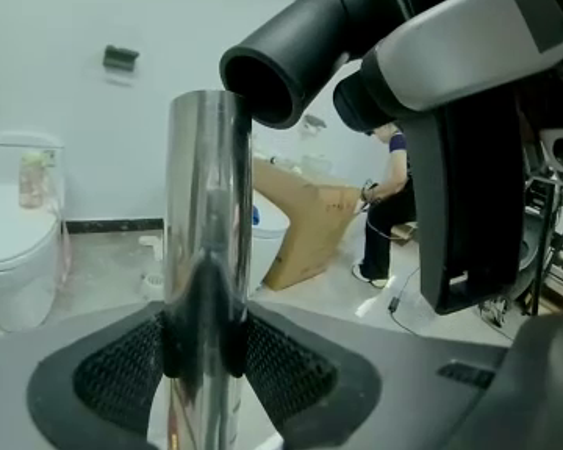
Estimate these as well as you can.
Say the depth of the toilet at pixel (10, 236). Use cm. Leave out the unit.
35.2

Not the pixel distance, the real one: how far is the chrome vacuum wand at pixel (207, 197) from the point at (53, 25), in cm? Leave out the unit.
135.8

Find out if the point at (404, 244) is farther than 700 cm from the camera
Reply YES or NO.
NO.

